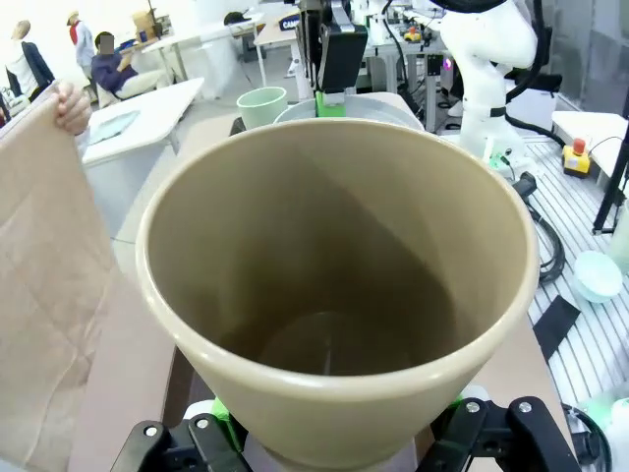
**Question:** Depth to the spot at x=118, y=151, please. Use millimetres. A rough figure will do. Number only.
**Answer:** 1020

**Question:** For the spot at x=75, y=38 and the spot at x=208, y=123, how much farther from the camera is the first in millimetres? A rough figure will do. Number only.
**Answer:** 2561

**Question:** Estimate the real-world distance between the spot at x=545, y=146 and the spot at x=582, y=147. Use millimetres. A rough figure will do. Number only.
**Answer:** 170

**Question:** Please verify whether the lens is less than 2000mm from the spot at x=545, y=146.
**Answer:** Yep

